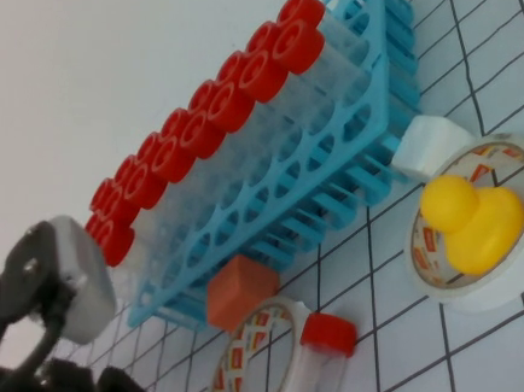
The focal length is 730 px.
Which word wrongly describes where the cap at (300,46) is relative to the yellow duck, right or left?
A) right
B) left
A) right
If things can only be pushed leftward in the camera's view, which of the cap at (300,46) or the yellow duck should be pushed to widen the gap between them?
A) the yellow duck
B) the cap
B) the cap
